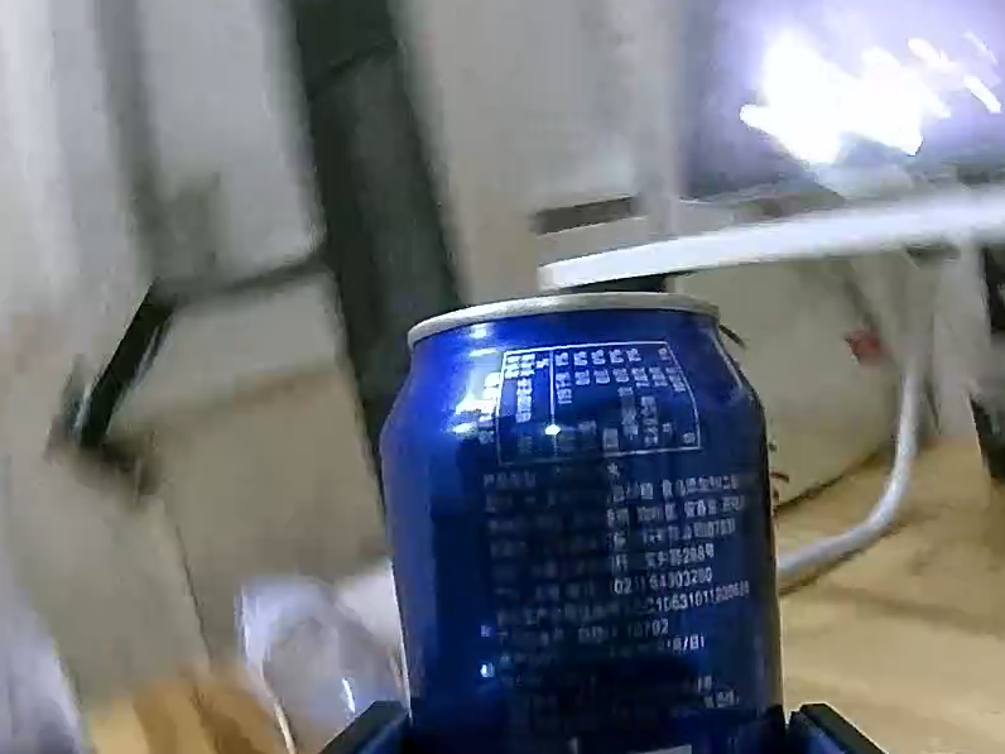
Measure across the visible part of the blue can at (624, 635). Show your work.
True span ≈ 4.6 cm
Opposite edges: (407, 651), (776, 624)
Span in the image = √((776 − 407)² + (651 − 624)²) = 370 px
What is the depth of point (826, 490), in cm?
70.3
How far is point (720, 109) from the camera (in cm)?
30.8
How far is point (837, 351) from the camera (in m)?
0.740
